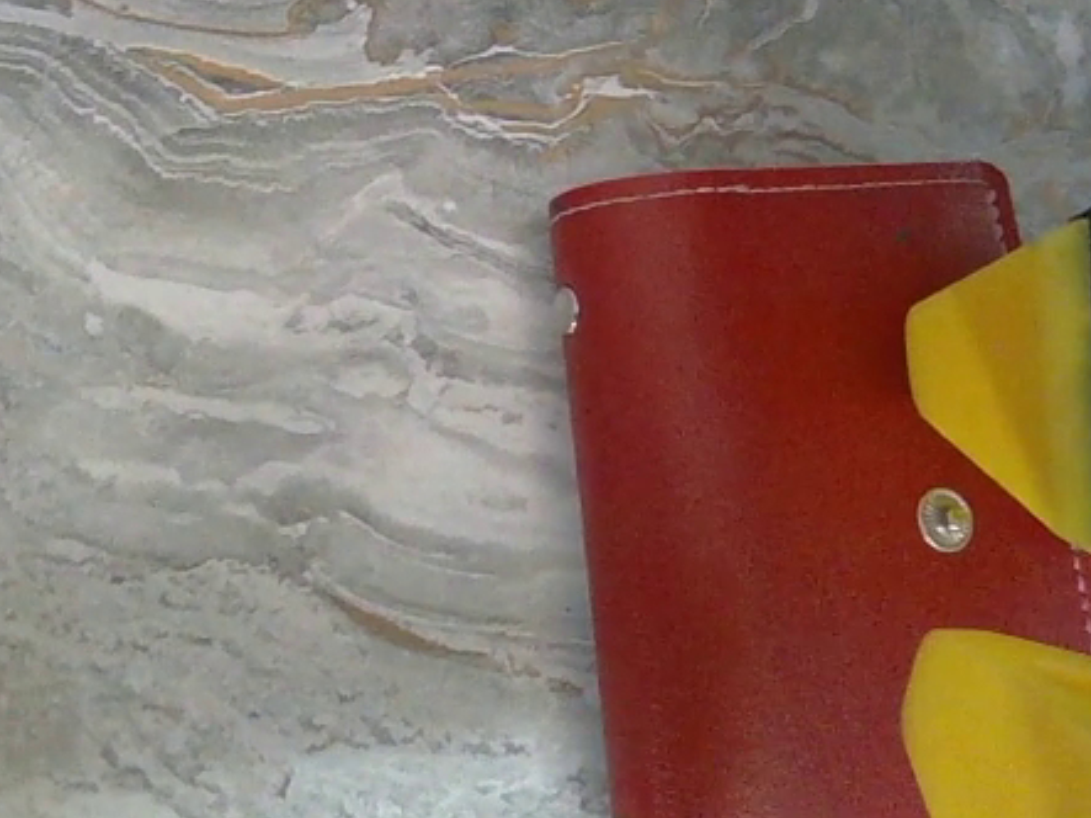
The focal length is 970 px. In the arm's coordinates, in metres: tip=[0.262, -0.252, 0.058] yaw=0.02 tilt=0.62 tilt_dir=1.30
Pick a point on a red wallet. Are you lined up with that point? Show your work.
Red wallet: pixel (757, 457)
Going straight down, the gripper lands at: (362, 618)
Error right in the image ≈ 0.049 m
Error up in the image ≈ 0.022 m
Image right, in the arm's axes = (cos(yaw), sin(yaw)) = (cos(0.02), sin(0.02)) = (1.000, 0.020)
Image up, in the arm's axes = (-sin(yaw), cos(yaw)) = (-0.020, 1.000)
Move = error right × image right + error up × image up = 0.049 × (1.000, 0.020) + 0.022 × (-0.020, 1.000) = (0.049, 0.023) m
New position = tip + move = (0.262, -0.252) + (0.049, 0.023) = (0.311, -0.229) m
Distance to move = √(0.049² + 0.023²) = 0.054 m
Lined up (within 0.02 m)? 0.054 ≥ 0.02, so no
